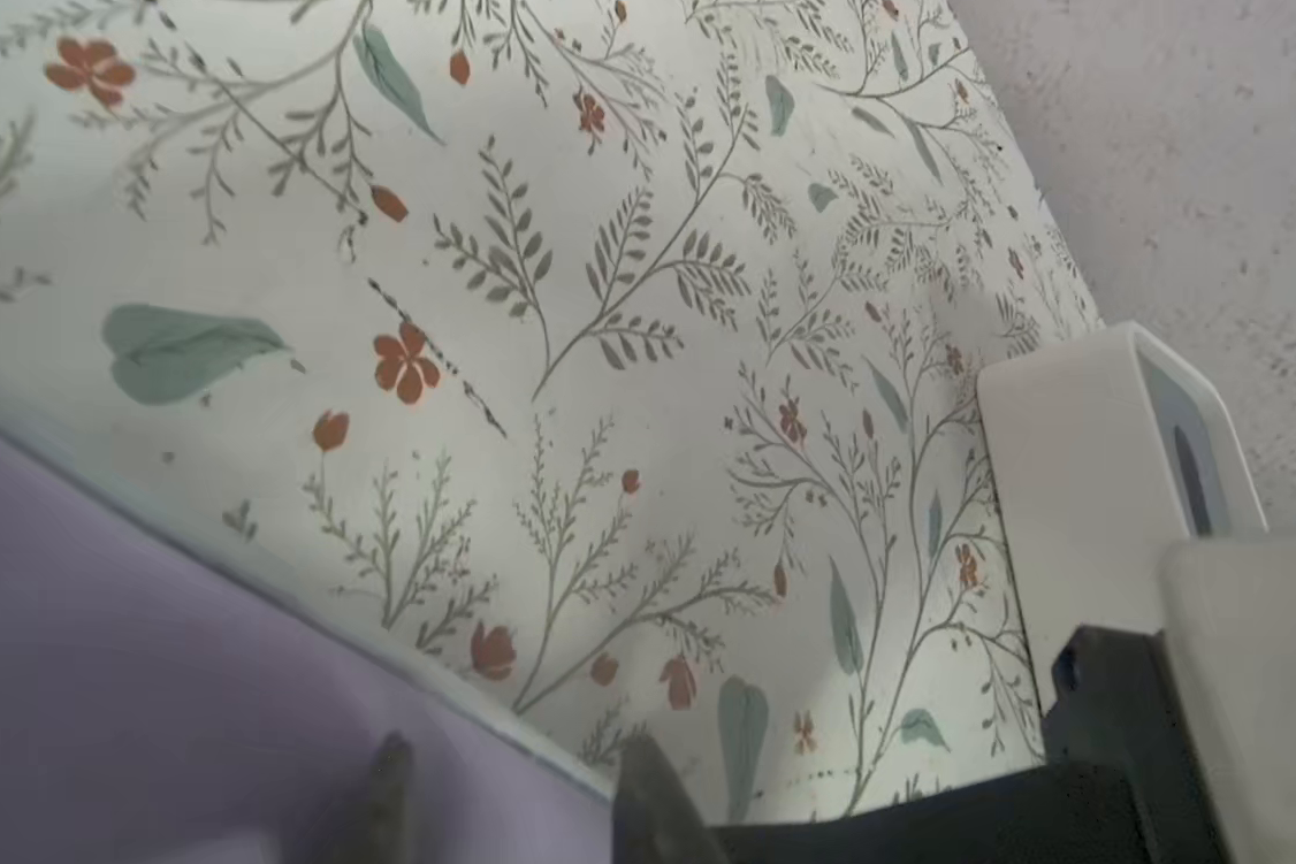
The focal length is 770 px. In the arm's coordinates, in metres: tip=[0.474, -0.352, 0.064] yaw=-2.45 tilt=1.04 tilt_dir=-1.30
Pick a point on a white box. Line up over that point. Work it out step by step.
White box: pixel (1111, 474)
Going straight down, the gripper lands at: (349, 764)
Error right in the picture ≈ 0.276 m
Error up in the picture ≈ 0.084 m
Picture right, in the arm's axes = (cos(yaw), sin(yaw)) = (cos(-2.45), sin(-2.45)) = (-0.770, -0.638)
Picture up, in the arm's axes = (-sin(yaw), cos(yaw)) = (0.638, -0.770)
Move = error right × picture right + error up × picture up = 0.276 × (-0.770, -0.638) + 0.084 × (0.638, -0.770) = (-0.159, -0.241) m
Goal = tip + move = (0.474, -0.352) + (-0.159, -0.241) = (0.315, -0.593) m
Length of the move = √((-0.159)² + (-0.241)²) = 0.289 m
Lined up before moving (within 0.02 m)? 0.289 ≥ 0.02, so no
